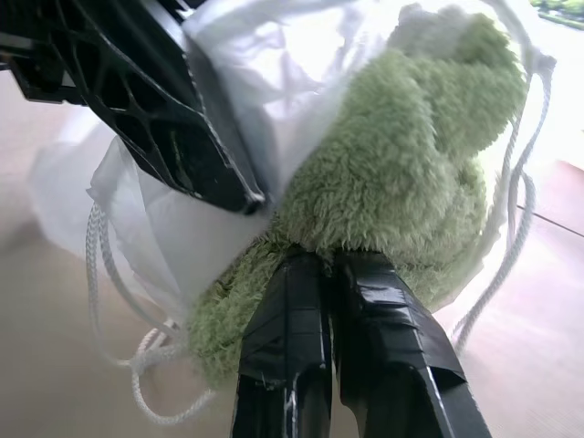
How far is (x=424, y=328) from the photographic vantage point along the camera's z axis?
6.2 cm

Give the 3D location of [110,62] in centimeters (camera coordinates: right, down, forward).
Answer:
(-3.5, -3.1, 7.0)

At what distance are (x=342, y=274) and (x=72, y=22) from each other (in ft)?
0.240

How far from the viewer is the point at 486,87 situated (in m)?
0.079

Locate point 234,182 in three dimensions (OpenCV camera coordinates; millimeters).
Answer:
(-11, -8, 75)

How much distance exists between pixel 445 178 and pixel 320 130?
0.030 m

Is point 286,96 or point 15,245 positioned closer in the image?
point 286,96

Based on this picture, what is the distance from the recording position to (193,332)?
9.0cm

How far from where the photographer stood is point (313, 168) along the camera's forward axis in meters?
0.078

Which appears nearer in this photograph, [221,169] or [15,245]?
[221,169]

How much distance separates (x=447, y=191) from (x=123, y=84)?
0.238 ft

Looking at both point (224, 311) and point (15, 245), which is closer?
point (224, 311)

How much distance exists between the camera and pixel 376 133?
7.4 cm

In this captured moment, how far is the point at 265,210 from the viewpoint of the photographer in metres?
0.084

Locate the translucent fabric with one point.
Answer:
[273,65]

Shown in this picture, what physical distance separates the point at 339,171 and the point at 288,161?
0.038ft

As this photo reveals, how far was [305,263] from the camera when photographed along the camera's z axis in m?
0.078

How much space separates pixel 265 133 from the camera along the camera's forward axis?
0.080 metres

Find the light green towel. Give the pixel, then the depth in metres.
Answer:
(401, 164), 0.074 metres
